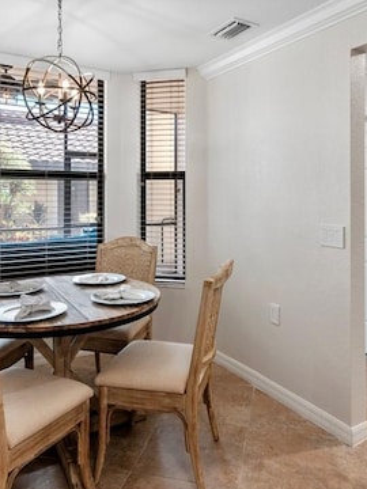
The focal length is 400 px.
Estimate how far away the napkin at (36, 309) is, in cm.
200.4
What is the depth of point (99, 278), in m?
2.701
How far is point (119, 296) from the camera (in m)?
2.211
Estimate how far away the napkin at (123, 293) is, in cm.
226.8
